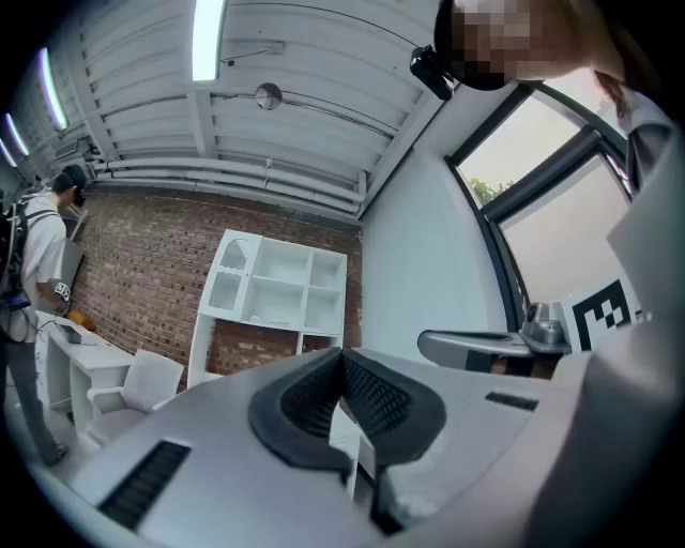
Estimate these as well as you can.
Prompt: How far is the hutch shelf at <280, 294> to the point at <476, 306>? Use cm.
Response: 133.9 centimeters.

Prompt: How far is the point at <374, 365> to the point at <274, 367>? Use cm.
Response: 5.1 centimeters.

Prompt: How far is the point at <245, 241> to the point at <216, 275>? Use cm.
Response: 33.2 centimeters.

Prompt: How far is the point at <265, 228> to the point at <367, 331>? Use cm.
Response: 145.4 centimeters.

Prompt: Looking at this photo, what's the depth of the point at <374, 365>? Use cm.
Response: 7.7 centimeters.

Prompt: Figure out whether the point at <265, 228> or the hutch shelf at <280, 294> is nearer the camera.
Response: The hutch shelf at <280, 294>.

